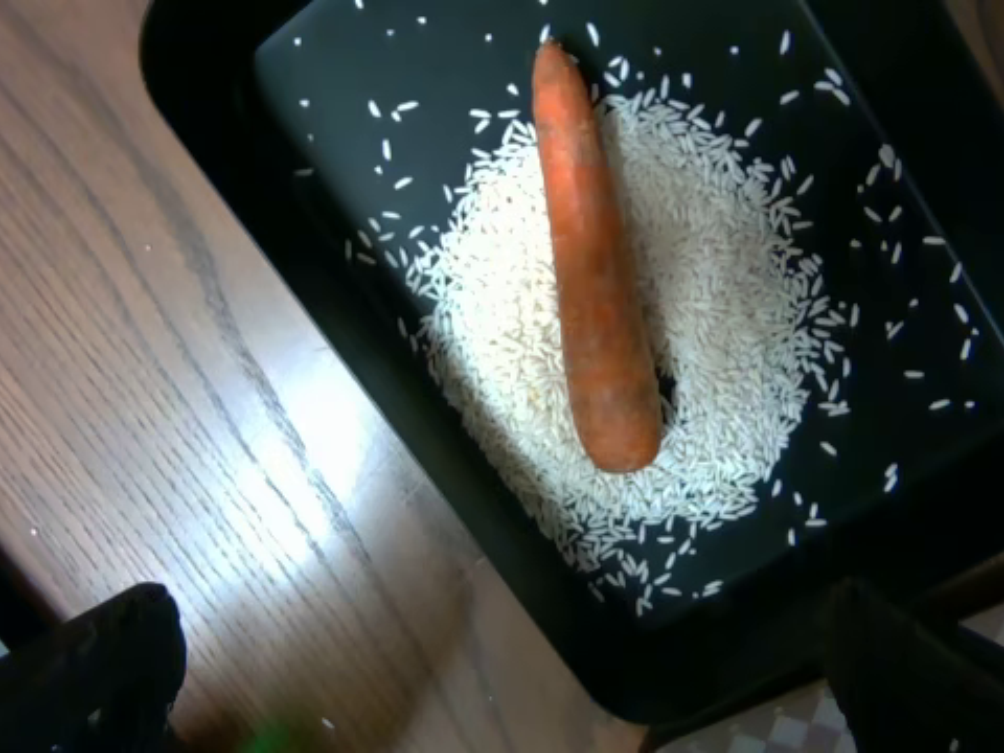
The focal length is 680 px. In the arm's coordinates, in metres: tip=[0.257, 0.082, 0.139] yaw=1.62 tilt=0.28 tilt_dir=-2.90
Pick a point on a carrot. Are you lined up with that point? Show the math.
Carrot: pixel (607, 356)
Spot straight below the gripper: (515, 397)
Offset right in the picture: about 0.028 m
Offset up in the picture: about 0.020 m
Picture right, in the arm's axes = (cos(yaw), sin(yaw)) = (cos(1.62), sin(1.62)) = (-0.049, 0.999)
Picture up, in the arm's axes = (-sin(yaw), cos(yaw)) = (-0.999, -0.049)
Move = offset right * picture right + offset up * picture up = 0.028 * (-0.049, 0.999) + 0.020 * (-0.999, -0.049) = (-0.021, 0.027) m
New position = tip + move = (0.257, 0.082) + (-0.021, 0.027) = (0.236, 0.109) m
Distance to move = sqrt((-0.021)^2 + 0.027^2) = 0.034 m
Lined up (within 0.02 m)? 0.034 >= 0.02, so no
